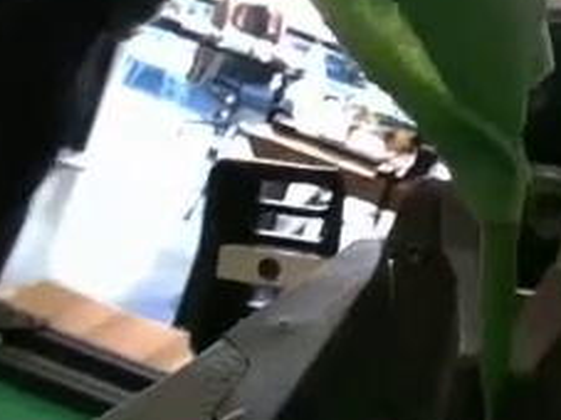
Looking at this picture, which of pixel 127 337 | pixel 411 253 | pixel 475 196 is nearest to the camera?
pixel 475 196

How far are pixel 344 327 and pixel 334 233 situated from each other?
0.139m

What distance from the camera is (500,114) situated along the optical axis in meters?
0.083

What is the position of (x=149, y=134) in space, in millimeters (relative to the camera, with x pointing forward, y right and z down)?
(4383, -657, -401)

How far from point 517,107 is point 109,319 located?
75.4cm

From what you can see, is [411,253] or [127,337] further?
[127,337]

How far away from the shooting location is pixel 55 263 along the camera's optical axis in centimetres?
305.0

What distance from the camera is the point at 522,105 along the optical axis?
0.275 ft

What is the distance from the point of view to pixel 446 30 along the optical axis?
0.254ft

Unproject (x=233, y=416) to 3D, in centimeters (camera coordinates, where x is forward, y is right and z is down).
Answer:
(6.4, -0.3, 1.5)

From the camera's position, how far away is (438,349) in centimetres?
18.7

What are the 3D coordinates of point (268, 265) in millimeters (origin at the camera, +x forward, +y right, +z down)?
(216, -2, 14)

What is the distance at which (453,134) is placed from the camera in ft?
0.278

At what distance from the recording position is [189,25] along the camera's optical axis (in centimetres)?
433.1

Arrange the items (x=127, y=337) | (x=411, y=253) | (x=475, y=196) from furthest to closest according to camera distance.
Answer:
(x=127, y=337), (x=411, y=253), (x=475, y=196)

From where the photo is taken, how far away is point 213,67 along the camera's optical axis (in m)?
4.316

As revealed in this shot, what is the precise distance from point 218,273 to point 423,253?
0.057 meters

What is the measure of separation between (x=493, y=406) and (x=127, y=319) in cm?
72.3

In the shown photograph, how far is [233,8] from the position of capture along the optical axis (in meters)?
4.330

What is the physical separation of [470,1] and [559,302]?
0.086m

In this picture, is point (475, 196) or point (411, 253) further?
point (411, 253)

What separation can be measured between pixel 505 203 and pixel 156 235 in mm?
3567

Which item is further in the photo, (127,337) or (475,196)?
(127,337)
